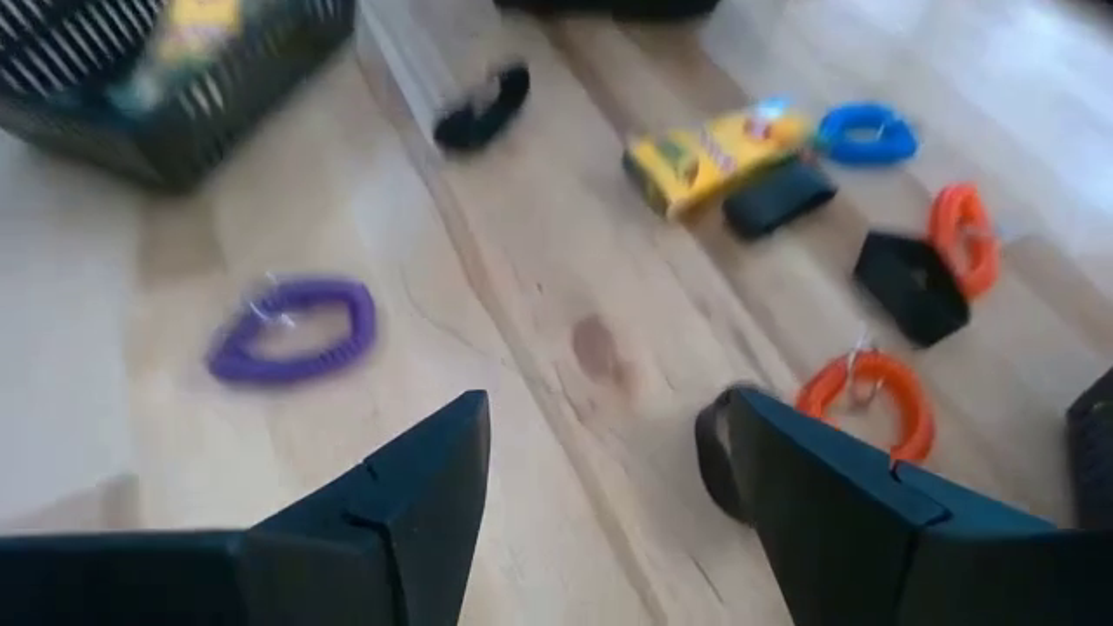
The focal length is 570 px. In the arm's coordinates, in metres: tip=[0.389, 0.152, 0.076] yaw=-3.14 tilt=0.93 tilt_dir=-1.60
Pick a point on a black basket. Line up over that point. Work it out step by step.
Black basket: pixel (72, 40)
Spot straight below the gripper: (589, 514)
Error right in the picture: about -0.229 m
Error up in the picture: about 0.189 m
Picture right, in the arm's axes = (cos(yaw), sin(yaw)) = (cos(-3.14), sin(-3.14)) = (-1.000, -0.002)
Picture up, in the arm's axes = (-sin(yaw), cos(yaw)) = (0.002, -1.000)
Move = error right * picture right + error up * picture up = -0.229 * (-1.000, -0.002) + 0.189 * (0.002, -1.000) = (0.229, -0.189) m
Target = tip + move = (0.389, 0.152) + (0.229, -0.189) = (0.618, -0.037) m
Length of the move = sqrt(0.229^2 + (-0.189)^2) = 0.297 m
Lined up before the move (within 0.02 m)? 0.297 >= 0.02, so no
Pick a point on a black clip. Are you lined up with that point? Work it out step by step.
Black clip: pixel (901, 272)
Spot straight below the gripper: (589, 514)
Error right in the picture: about 0.129 m
Error up in the picture: about 0.096 m
Picture right, in the arm's axes = (cos(yaw), sin(yaw)) = (cos(-3.14), sin(-3.14)) = (-1.000, -0.002)
Picture up, in the arm's axes = (-sin(yaw), cos(yaw)) = (0.002, -1.000)
Move = error right * picture right + error up * picture up = 0.129 * (-1.000, -0.002) + 0.096 * (0.002, -1.000) = (-0.129, -0.096) m
Target = tip + move = (0.389, 0.152) + (-0.129, -0.096) = (0.260, 0.056) m
Length of the move = sqrt((-0.129)^2 + (-0.096)^2) = 0.161 m
Lined up (within 0.02 m)? 0.161 >= 0.02, so no
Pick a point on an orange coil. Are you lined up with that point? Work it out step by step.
Orange coil: pixel (960, 226)
Spot straight below the gripper: (589, 514)
Error right in the picture: about 0.177 m
Error up in the picture: about 0.134 m
Picture right, in the arm's axes = (cos(yaw), sin(yaw)) = (cos(-3.14), sin(-3.14)) = (-1.000, -0.002)
Picture up, in the arm's axes = (-sin(yaw), cos(yaw)) = (0.002, -1.000)
Move = error right * picture right + error up * picture up = 0.177 * (-1.000, -0.002) + 0.134 * (0.002, -1.000) = (-0.177, -0.134) m
Target = tip + move = (0.389, 0.152) + (-0.177, -0.134) = (0.212, 0.018) m
Length of the move = sqrt((-0.177)^2 + (-0.134)^2) = 0.222 m
Lined up (within 0.02 m)? 0.222 >= 0.02, so no
